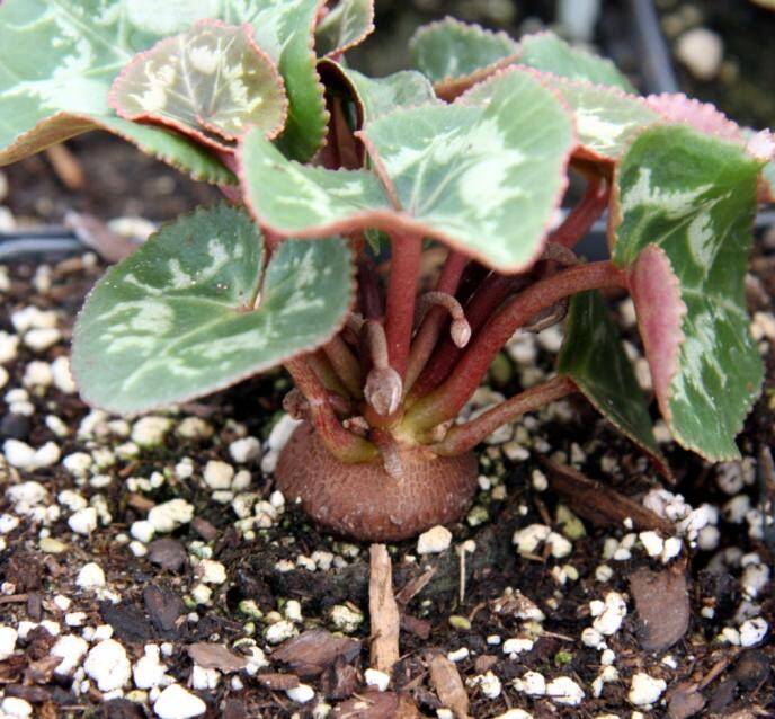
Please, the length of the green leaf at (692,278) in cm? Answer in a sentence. It measures roughly 5.4 centimeters.
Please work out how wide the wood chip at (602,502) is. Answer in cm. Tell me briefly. Maybe 0.7 centimeters.
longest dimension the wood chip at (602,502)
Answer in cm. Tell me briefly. close to 2.7 centimeters
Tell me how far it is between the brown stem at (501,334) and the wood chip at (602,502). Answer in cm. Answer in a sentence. That's roughly 4.6 centimeters.
